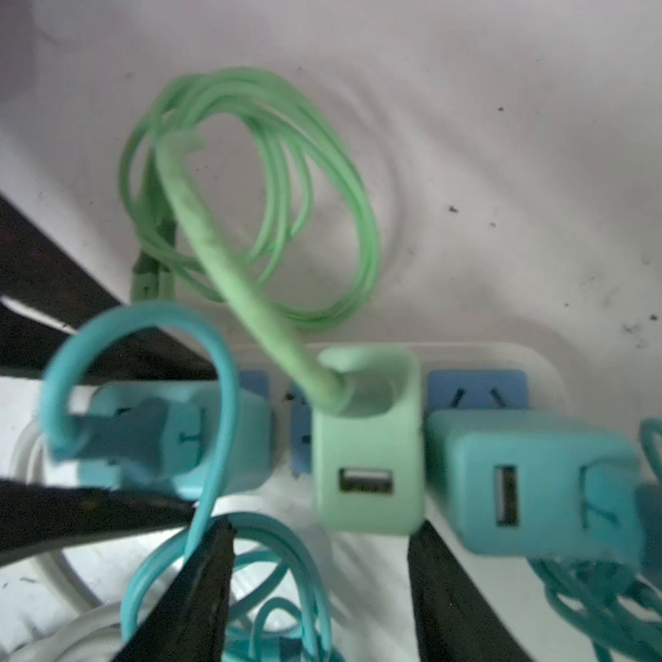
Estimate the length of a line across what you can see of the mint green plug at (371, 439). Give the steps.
Actual size ≈ 2.5 cm
Endpoints: (311, 441), (422, 439)
Apparent size = √((422 − 311)² + (441 − 439)²) = 111 px
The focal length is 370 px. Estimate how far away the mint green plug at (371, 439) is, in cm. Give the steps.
Distance = focal length × actual size / apparent size = 370 × 2.5 / 111 = 8.3 cm
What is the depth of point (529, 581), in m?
0.148
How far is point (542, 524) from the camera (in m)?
0.079
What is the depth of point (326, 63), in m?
0.177
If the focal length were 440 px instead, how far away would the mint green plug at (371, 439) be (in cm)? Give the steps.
Distance = focal length × actual size / apparent size = 440 × 2.5 / 111 = 9.9 cm
